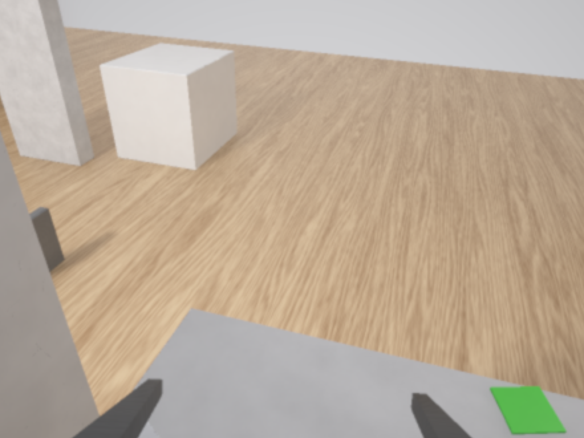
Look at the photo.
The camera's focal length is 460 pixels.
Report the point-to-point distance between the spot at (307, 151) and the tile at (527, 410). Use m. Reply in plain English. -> Roughly 2.13 meters in a straight line.
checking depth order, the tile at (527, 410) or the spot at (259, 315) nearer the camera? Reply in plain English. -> I'd say the tile at (527, 410).
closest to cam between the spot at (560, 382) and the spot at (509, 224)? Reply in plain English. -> That's the spot at (560, 382).
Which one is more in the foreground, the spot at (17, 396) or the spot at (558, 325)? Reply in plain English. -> That's the spot at (17, 396).
